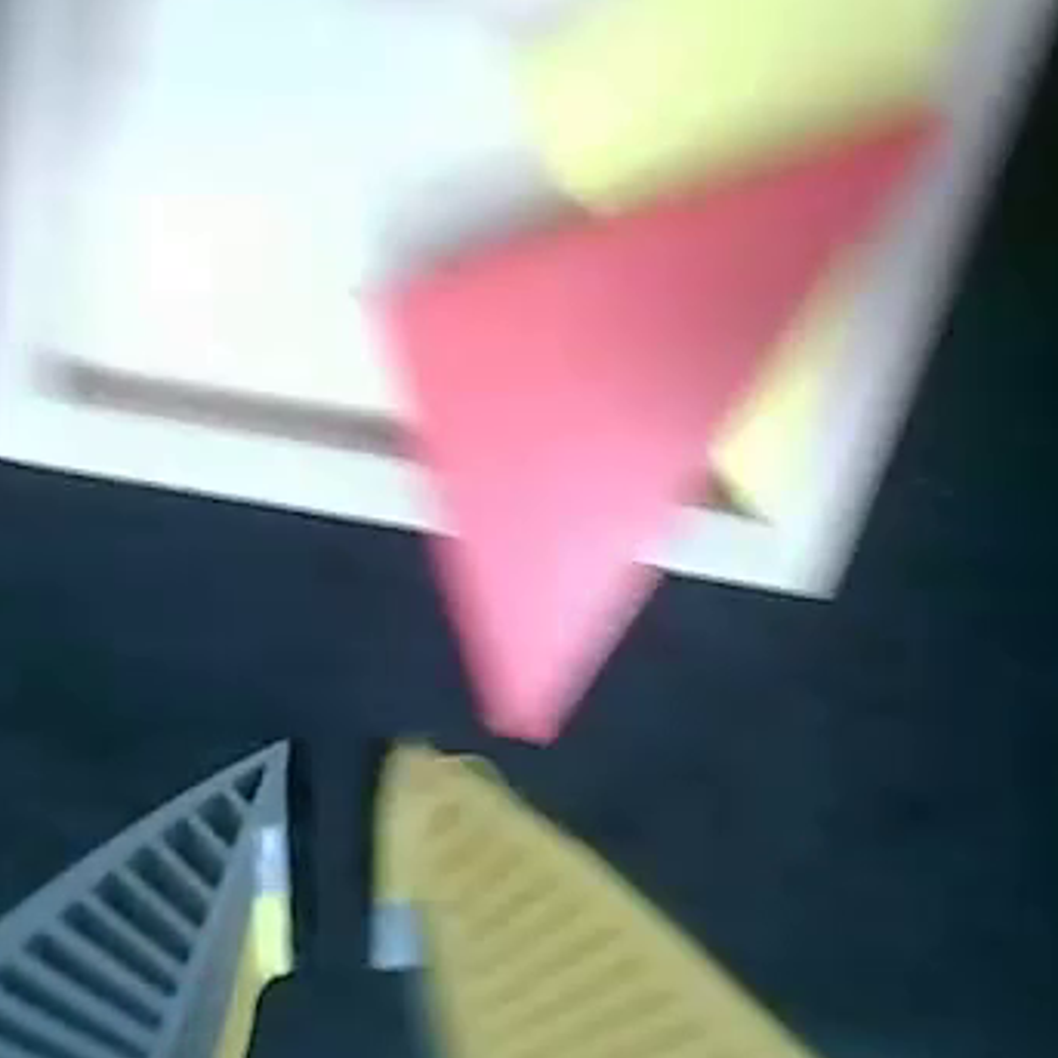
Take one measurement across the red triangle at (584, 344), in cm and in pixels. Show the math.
True span ~ 4.1 cm
Edges: (454, 264), (717, 426)
Apparent span = sqrt((717 - 454)**2 + (426 - 264)**2) = 309 px
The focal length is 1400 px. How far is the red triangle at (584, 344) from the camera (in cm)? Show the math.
Depth = focal length * true span / apparent span = 1400 * 4.1 / 309 = 18.6 cm
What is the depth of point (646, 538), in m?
0.19
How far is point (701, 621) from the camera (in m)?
0.20
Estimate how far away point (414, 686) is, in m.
0.21
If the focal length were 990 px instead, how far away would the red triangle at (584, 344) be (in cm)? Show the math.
Depth = focal length * true span / apparent span = 990 * 4.1 / 309 = 13.1 cm
